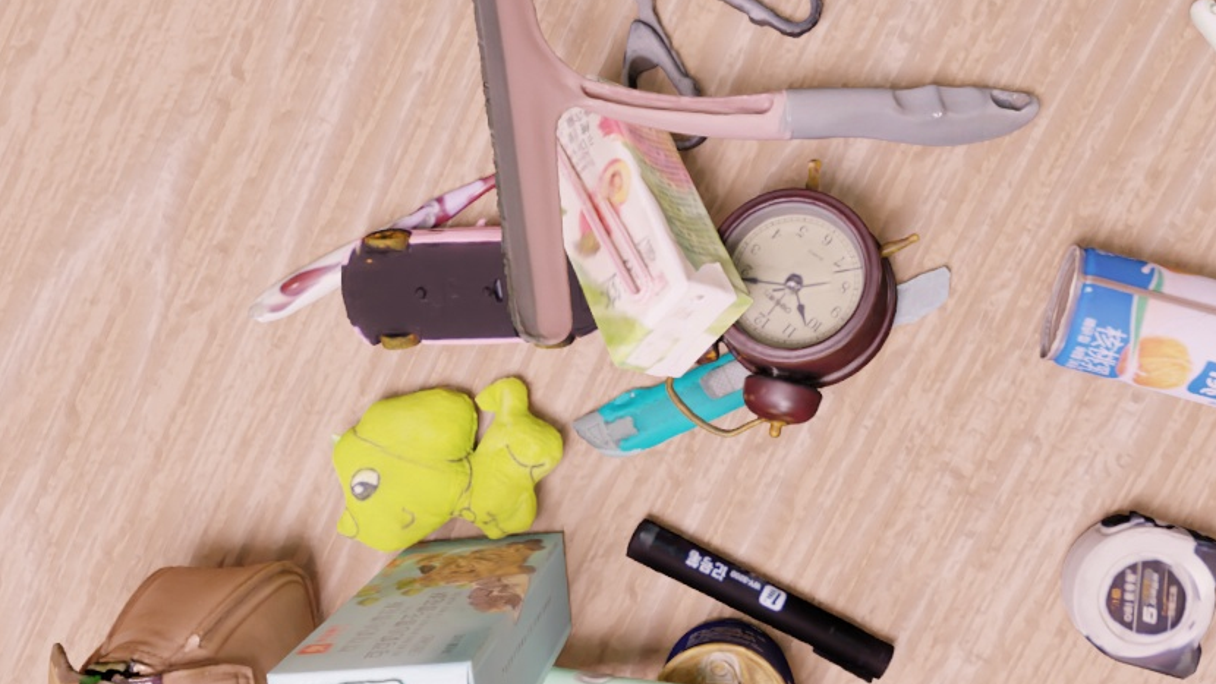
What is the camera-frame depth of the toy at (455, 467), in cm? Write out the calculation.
Edges: (332, 457), (562, 457)
Physical size across the view ≈ 10.5 cm
Apparent size = 562 − 332 = 230 px
Focal length ≈ 1340 px
Distance from the camera = focal length × physical size ÷ apparent size = 1340 × 10.5 ÷ 230 = 61.2 cm
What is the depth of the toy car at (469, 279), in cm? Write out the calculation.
Edges: (341, 292), (576, 278)
Physical size across the view ≈ 10.6 cm
Apparent size = √((576 − 341)² + (292 − 278)²) = 235 px
Distance from the camera = focal length × physical size ÷ apparent size = 1340 × 10.6 ÷ 235 = 60.4 cm
